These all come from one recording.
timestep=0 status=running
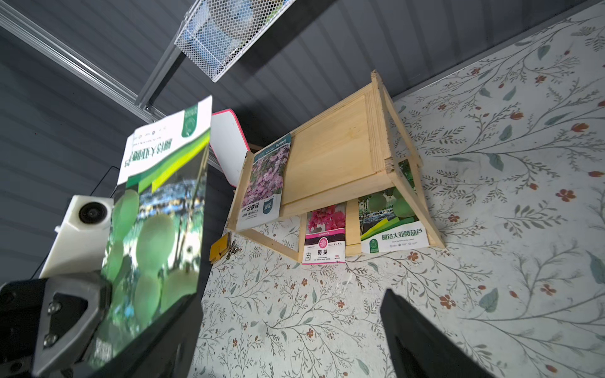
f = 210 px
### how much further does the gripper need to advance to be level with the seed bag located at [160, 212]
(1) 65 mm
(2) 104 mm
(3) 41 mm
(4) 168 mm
1

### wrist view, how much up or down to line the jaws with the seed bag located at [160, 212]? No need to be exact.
Up 4 mm

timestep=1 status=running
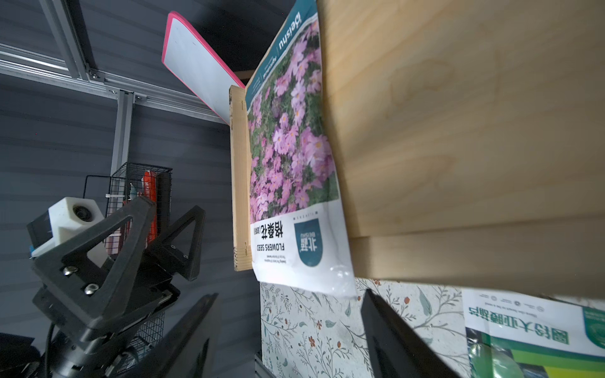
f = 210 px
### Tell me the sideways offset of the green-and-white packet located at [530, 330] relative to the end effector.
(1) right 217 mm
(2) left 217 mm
1

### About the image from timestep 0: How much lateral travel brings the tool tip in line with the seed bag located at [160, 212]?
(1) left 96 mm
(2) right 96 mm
1

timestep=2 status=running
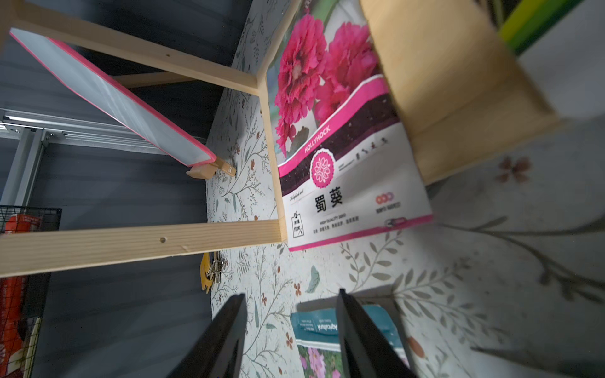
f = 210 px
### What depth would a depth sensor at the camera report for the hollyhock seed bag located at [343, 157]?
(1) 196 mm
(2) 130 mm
2

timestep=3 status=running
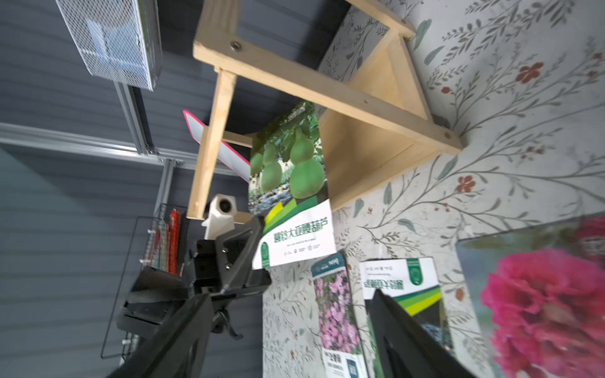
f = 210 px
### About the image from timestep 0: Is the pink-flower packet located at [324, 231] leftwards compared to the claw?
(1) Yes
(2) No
2

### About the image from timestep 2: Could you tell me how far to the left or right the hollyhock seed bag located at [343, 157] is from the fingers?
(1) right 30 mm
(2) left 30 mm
1

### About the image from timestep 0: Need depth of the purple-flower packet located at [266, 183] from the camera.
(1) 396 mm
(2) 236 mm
1

